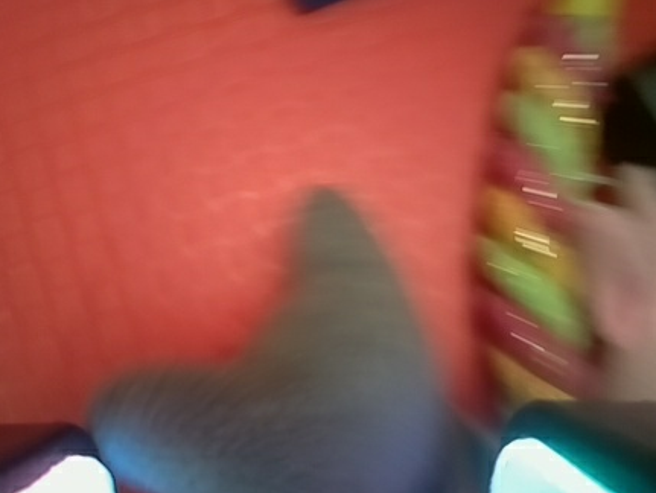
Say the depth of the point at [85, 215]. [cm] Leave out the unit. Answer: 11.5
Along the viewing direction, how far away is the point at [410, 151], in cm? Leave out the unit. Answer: 12.5
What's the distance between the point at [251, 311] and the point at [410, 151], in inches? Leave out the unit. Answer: 2.1
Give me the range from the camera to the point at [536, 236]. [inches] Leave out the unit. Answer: 4.3
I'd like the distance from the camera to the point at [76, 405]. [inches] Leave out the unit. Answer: 4.3
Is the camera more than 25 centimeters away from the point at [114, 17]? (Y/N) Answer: N
